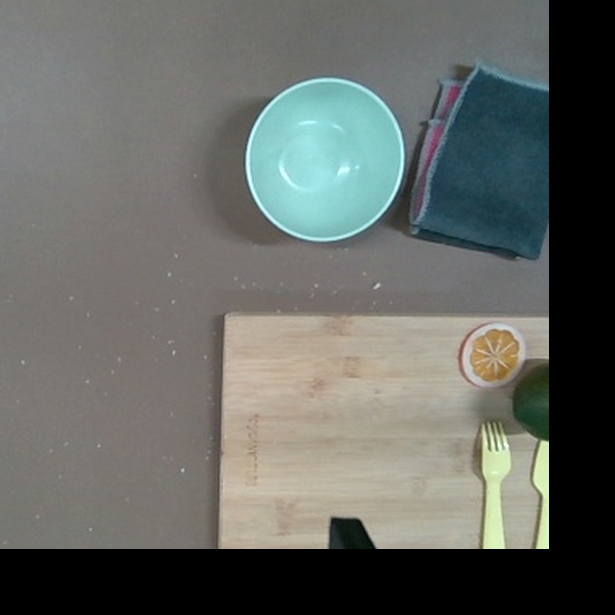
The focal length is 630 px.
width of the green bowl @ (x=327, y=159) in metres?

0.119 metres

